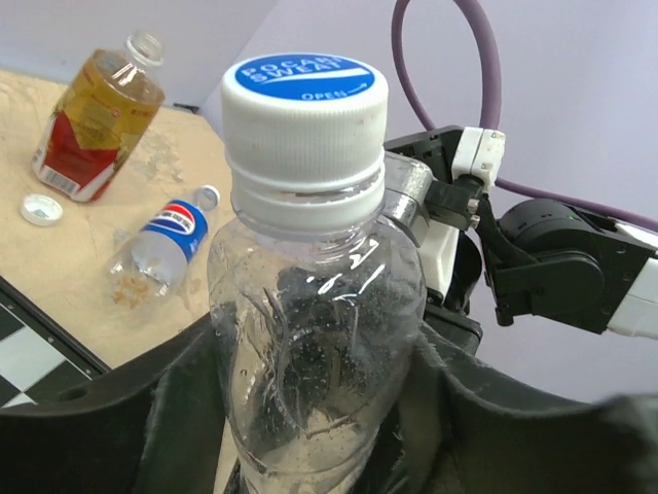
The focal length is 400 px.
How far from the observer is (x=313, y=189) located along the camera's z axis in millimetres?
75

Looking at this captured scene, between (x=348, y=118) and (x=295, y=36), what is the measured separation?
2.362ft

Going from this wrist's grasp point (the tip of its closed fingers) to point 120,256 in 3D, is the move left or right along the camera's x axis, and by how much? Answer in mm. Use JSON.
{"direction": "left", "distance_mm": 184}

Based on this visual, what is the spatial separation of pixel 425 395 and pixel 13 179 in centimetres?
45.3

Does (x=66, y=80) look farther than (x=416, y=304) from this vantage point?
Yes

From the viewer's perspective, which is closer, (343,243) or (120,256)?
(343,243)

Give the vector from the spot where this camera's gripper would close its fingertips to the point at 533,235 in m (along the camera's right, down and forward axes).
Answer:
(0.119, -0.033, 0.075)

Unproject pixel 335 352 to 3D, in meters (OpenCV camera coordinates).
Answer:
(0.000, 0.022, 0.087)

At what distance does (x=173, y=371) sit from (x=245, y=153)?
47 mm

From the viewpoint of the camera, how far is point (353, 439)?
0.10m

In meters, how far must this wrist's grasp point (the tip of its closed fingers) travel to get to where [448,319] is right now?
0.06

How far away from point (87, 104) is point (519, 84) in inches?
21.07

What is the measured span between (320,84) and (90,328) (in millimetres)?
346

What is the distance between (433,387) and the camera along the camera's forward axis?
78 mm

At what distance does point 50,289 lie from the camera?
1.097ft

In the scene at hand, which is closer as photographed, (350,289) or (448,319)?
(350,289)

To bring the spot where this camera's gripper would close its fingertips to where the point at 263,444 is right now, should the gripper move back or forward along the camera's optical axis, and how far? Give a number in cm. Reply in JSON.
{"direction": "back", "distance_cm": 4.8}

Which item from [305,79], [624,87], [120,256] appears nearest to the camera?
[305,79]

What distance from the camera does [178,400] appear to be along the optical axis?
7.0 cm

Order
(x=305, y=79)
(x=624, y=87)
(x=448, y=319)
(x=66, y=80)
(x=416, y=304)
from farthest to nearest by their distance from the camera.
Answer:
(x=66, y=80) → (x=624, y=87) → (x=448, y=319) → (x=416, y=304) → (x=305, y=79)

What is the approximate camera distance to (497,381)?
75 mm

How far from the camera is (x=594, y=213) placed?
0.852 feet

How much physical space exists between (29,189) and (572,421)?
1.559 feet

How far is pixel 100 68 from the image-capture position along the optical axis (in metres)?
0.35

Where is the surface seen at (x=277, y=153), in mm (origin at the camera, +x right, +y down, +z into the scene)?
(-10, -17, 71)

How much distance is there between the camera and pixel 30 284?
0.33 m

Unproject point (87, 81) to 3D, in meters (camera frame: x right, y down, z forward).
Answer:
(-0.218, -0.148, 0.348)
